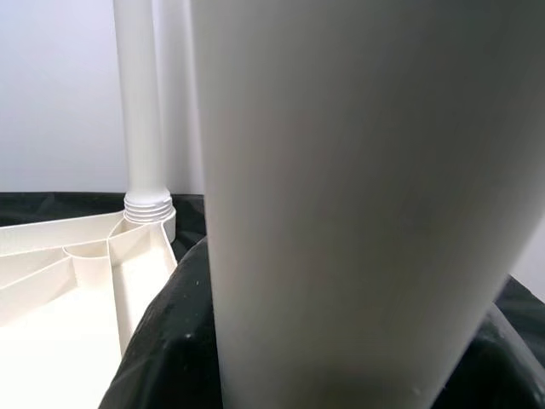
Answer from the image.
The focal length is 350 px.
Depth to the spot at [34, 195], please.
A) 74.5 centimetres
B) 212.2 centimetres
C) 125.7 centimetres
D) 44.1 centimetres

D)

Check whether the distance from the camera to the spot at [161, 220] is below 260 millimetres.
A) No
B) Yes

A)

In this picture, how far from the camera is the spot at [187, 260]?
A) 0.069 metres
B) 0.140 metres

A)

